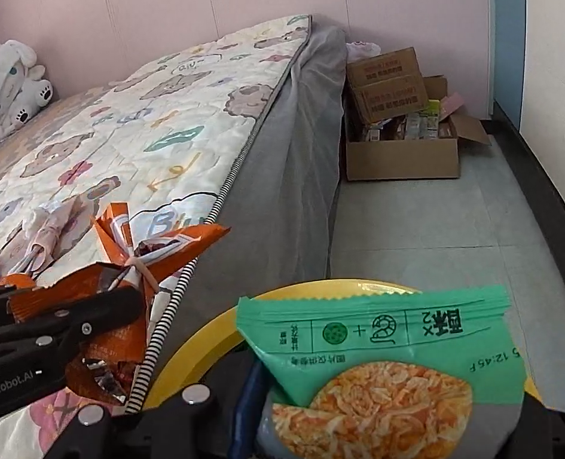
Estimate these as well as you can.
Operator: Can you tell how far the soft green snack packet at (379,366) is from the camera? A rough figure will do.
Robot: approx. 8 centimeters
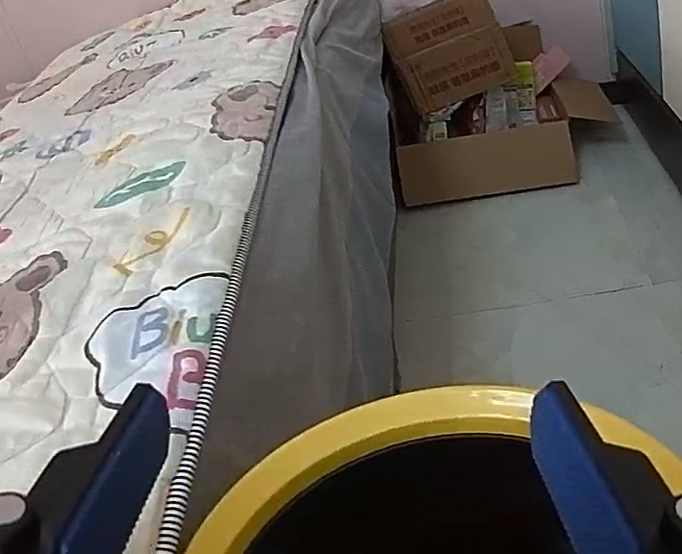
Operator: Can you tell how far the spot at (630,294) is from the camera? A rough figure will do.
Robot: approx. 104 centimeters
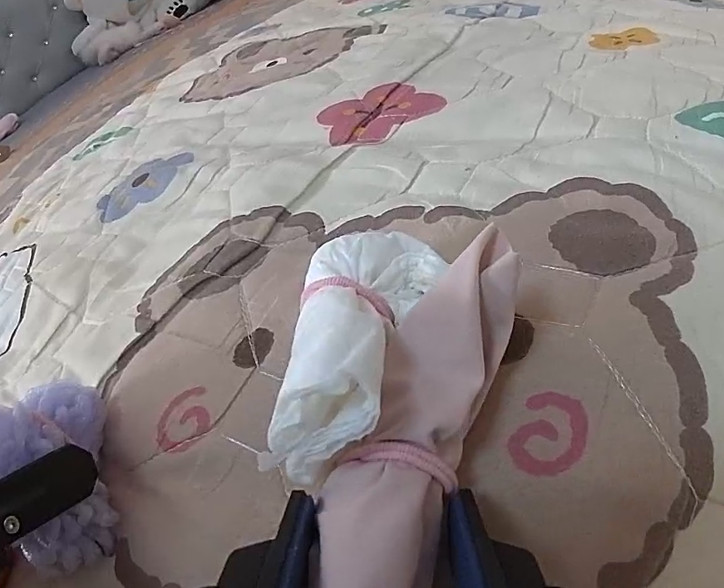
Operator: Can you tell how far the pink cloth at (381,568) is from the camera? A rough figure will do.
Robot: approx. 9 centimeters
